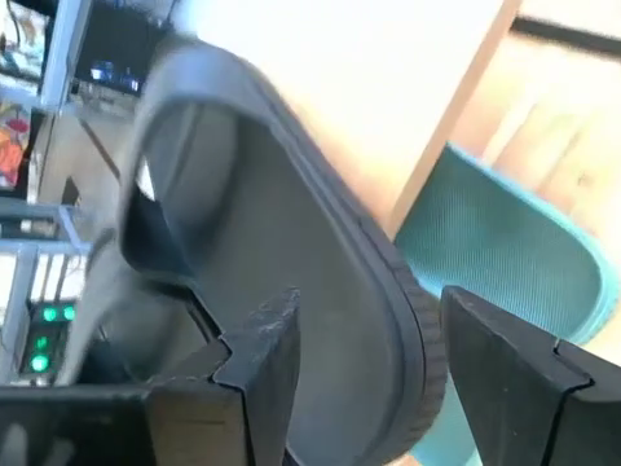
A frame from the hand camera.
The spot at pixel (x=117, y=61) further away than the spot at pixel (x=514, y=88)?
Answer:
yes
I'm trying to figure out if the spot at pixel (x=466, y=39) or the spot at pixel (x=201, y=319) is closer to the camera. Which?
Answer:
the spot at pixel (x=466, y=39)
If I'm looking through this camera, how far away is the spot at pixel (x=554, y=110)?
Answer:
25.2 cm
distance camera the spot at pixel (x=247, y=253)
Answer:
18.7 cm
